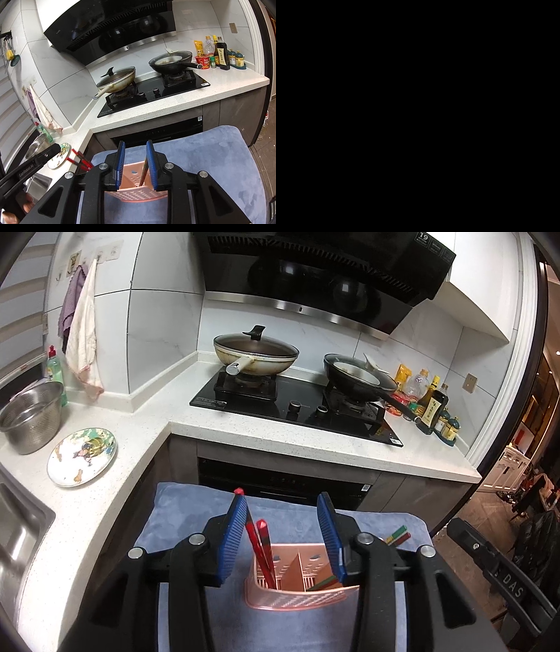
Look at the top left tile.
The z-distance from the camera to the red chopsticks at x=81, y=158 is 25 centimetres.
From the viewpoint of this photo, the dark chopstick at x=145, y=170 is 20 centimetres away.
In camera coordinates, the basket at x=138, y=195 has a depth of 24 centimetres.
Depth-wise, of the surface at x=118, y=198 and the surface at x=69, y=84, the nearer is the surface at x=118, y=198.
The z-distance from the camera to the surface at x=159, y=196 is 26 centimetres.
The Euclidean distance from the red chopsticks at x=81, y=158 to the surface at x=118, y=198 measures 17 centimetres.
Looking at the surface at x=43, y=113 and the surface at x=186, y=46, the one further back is the surface at x=186, y=46.
